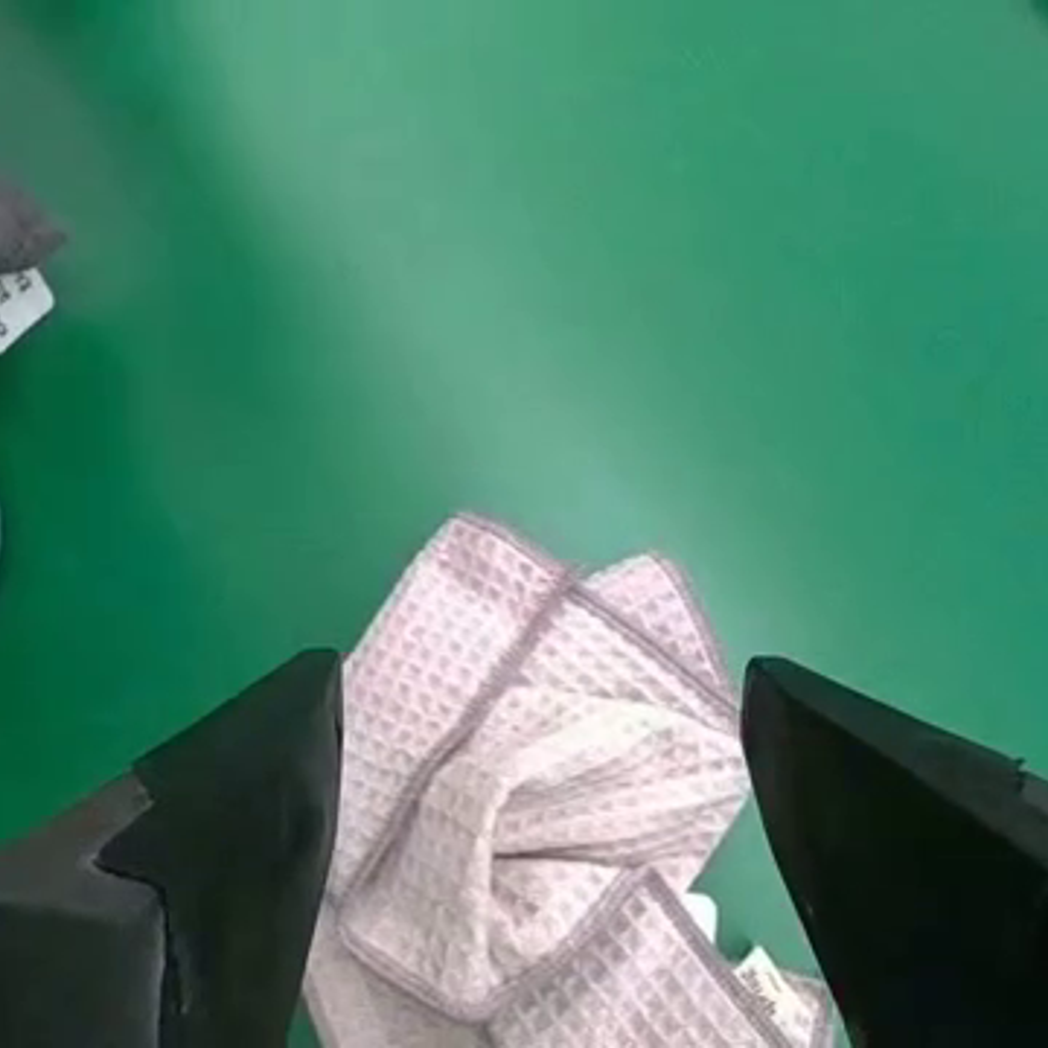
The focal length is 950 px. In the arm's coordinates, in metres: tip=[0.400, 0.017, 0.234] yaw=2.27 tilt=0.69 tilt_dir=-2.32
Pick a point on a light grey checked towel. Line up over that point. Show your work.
Light grey checked towel: pixel (542, 796)
Going straight down, the gripper lands at: (560, 791)
Offset right in the image ≈ -0.006 m
Offset up in the image ≈ -0.001 m
Image right, in the arm's axes = (cos(yaw), sin(yaw)) = (cos(2.27), sin(2.27)) = (-0.644, 0.765)
Image up, in the arm's axes = (-sin(yaw), cos(yaw)) = (-0.765, -0.644)
Move = offset right · image right + offset up · image up = -0.006 · (-0.644, 0.765) + (-0.001) · (-0.765, -0.644) = (0.005, -0.004) m
New position = tip + move = (0.400, 0.017) + (0.005, -0.004) = (0.405, 0.013) m
Distance to move = √(0.005² + (-0.004)²) = 0.006 m
Lined up to begin with (within 0.02 m)? 0.006 < 0.02, so yes
